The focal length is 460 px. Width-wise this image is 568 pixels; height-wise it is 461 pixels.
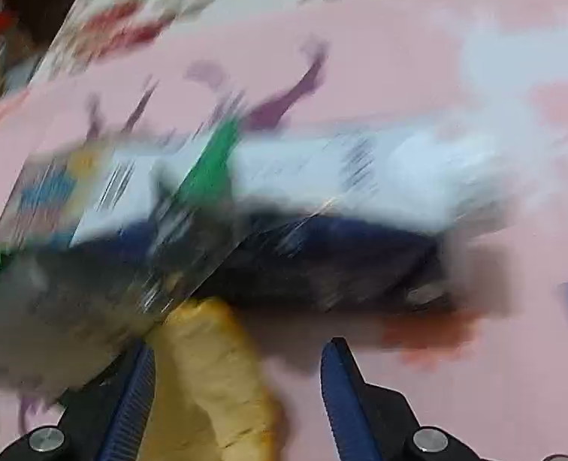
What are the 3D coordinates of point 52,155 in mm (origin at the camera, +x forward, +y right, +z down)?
(196, -108, -36)

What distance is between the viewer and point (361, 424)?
82 mm

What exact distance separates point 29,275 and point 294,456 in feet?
0.30

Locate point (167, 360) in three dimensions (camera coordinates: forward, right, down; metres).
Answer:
(0.129, -0.034, 0.038)

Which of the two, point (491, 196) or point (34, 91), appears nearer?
point (491, 196)

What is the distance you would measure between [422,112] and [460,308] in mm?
103

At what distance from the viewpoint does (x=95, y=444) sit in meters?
0.07

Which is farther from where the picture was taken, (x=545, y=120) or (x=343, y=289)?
(x=545, y=120)

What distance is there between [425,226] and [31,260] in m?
0.09

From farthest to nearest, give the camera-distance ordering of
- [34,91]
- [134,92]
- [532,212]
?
1. [34,91]
2. [134,92]
3. [532,212]

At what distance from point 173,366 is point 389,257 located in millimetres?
68

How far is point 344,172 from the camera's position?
12.5cm

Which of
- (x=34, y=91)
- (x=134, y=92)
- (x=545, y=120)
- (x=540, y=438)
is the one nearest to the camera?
(x=540, y=438)

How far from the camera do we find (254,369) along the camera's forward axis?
12.5cm

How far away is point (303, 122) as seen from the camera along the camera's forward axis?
22.4 centimetres

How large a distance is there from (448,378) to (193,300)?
0.08 metres

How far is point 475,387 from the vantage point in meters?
0.13

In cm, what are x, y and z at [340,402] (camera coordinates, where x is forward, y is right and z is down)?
(9.7, 1.3, 3.8)

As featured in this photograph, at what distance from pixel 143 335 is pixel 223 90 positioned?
0.577 ft

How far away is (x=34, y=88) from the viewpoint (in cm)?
36.9

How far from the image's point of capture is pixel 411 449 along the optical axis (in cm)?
7.2

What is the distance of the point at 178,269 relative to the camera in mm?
124

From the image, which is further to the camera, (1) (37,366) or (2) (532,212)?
(2) (532,212)
